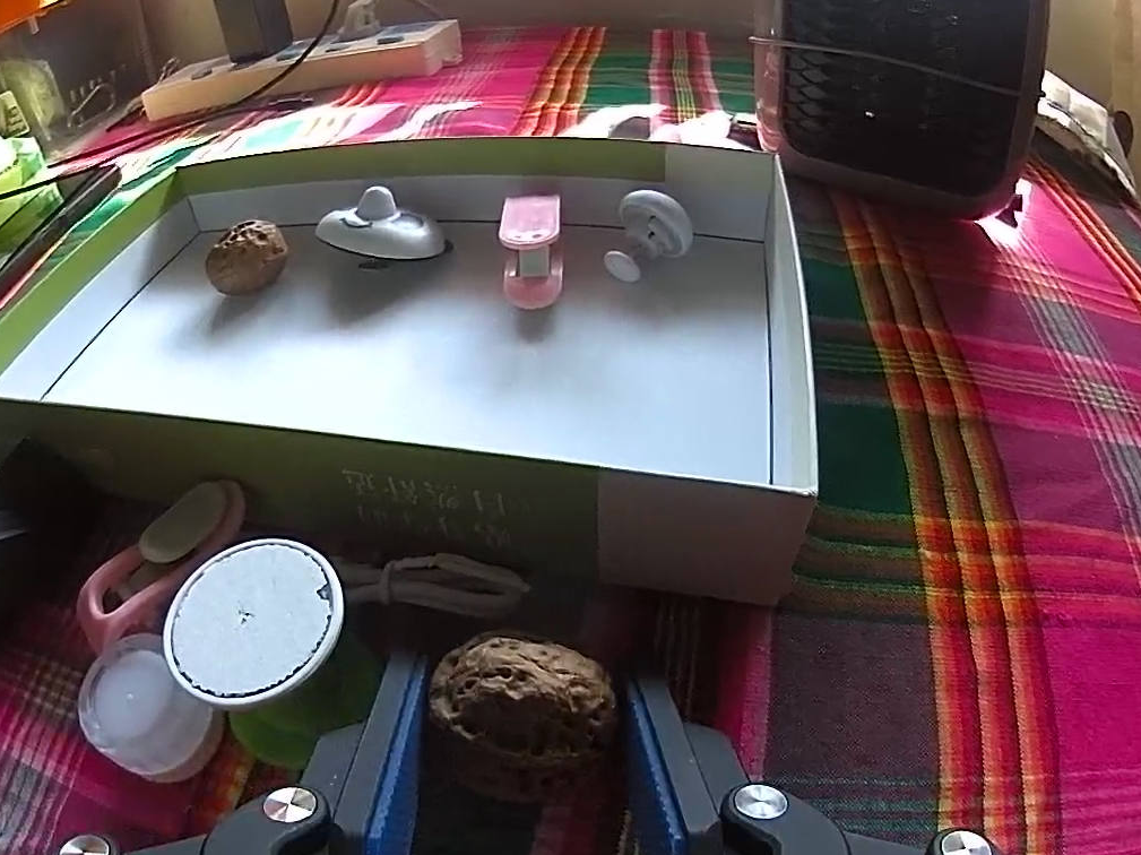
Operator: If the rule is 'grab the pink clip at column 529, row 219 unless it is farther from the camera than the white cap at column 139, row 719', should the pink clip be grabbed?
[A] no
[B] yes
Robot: A
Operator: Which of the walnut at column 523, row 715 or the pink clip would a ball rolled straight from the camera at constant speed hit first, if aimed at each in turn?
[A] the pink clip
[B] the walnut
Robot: B
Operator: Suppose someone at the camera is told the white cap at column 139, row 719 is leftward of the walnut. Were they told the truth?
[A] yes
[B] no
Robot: A
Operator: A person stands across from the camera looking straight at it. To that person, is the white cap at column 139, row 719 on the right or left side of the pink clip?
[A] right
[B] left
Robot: A
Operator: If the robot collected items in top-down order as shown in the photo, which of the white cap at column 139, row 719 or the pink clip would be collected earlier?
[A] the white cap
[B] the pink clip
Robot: B
